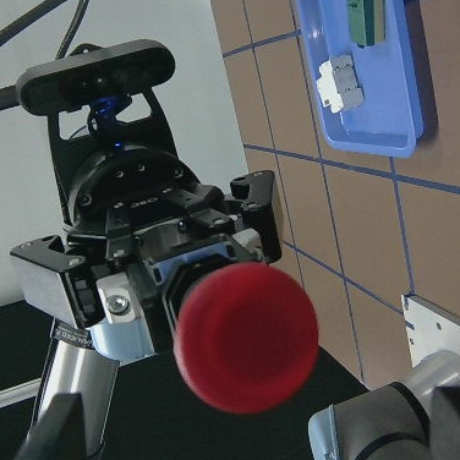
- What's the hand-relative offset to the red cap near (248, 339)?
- 0.003 meters to the left, 0.024 meters up, 0.015 meters back
